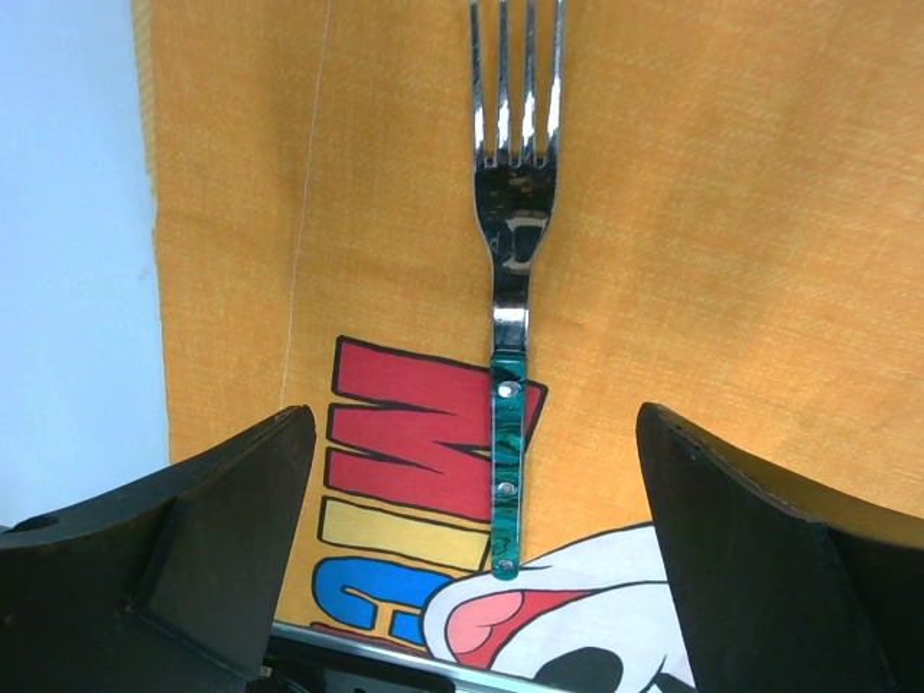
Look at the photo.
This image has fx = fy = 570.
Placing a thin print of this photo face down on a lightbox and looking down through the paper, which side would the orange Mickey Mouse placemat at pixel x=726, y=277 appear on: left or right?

left

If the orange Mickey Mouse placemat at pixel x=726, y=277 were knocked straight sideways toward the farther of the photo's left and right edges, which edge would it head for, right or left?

left

